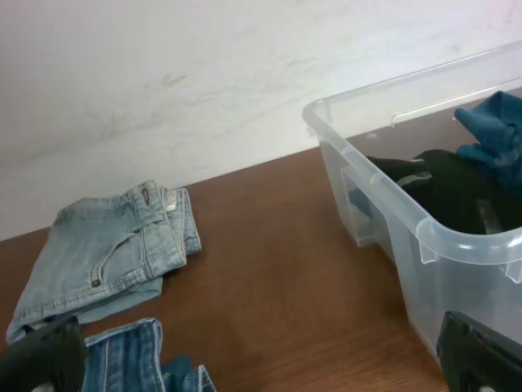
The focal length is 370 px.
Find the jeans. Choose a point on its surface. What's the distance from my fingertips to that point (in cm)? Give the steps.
Where the fingertips would meet: at (260, 333), depth: about 9.5 cm
Jeans: at (124, 237), depth: about 47.3 cm
Ahead = object depth - fingertip depth = 47.3 - 9.5 = 37.8 cm
Right of the fingertips: about -18.1 cm
Down from the fingertips: about 1.0 cm
Distance = sqrt(ahead^2 + right^2 + down^2) = sqrt(37.8^2 + (-18.1)^2 + 1.0^2) = 41.9 cm
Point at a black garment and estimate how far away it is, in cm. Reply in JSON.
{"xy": [461, 197], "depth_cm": 29.6}
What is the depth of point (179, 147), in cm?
60.5
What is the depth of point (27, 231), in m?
0.64
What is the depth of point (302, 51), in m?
0.56
